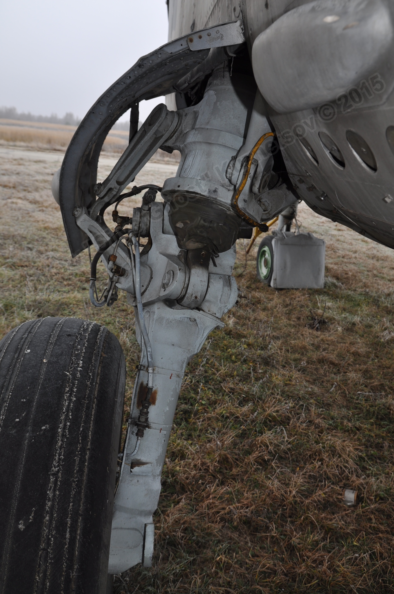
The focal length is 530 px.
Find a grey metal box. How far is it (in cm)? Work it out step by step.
Pixel: (298, 261)
Edges: (291, 231), (304, 288)
Apparent span = sqrt((304 - 291)**2 + (288 - 231)**2) = 58 px
True span ~ 53.1 cm
Depth = focal length * true span / apparent span = 530 * 53.1 / 58 = 485.2 cm
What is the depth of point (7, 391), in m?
1.762
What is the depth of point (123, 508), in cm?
186.0
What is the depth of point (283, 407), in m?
3.063
